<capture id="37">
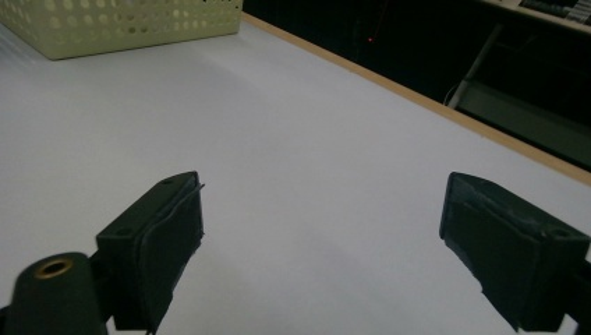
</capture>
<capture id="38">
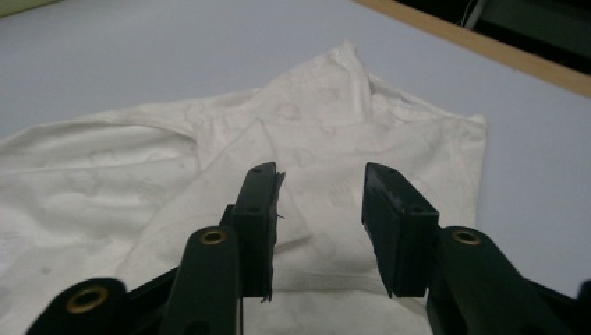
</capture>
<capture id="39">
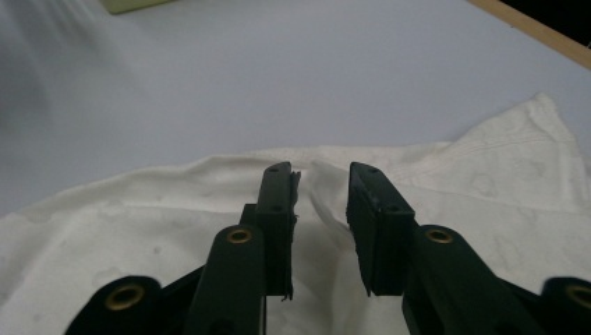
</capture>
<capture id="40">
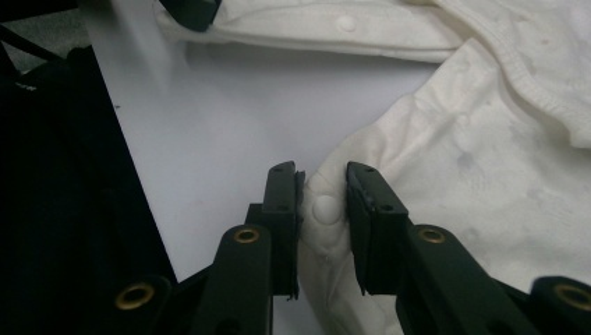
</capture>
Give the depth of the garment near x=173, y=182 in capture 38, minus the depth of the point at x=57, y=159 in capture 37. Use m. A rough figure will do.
-0.05 m

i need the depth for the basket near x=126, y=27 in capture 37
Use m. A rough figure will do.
0.34 m

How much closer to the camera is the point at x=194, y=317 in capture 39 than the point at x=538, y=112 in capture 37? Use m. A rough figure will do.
1.36 m

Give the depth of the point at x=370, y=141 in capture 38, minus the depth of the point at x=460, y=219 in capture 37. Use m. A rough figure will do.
0.12 m

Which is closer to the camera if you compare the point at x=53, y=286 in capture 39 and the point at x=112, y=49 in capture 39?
the point at x=53, y=286 in capture 39

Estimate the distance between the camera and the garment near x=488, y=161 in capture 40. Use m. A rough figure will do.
0.13 m

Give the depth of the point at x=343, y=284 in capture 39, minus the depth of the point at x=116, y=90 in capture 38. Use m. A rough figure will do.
-0.09 m

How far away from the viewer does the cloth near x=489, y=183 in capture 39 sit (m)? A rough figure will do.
0.16 m

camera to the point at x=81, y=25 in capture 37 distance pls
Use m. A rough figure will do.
0.31 m

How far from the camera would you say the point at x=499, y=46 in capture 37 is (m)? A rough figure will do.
1.39 m

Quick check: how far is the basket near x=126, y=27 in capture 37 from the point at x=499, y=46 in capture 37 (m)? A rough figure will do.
1.60 m

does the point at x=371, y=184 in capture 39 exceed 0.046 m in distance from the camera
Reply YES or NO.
YES

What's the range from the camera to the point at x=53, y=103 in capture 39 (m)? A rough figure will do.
0.18 m

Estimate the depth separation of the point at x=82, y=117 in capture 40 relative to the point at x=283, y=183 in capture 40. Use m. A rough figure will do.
0.14 m

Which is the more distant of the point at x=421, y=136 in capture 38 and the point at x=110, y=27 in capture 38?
the point at x=110, y=27 in capture 38

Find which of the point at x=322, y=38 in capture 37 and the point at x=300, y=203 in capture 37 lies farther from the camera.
the point at x=322, y=38 in capture 37

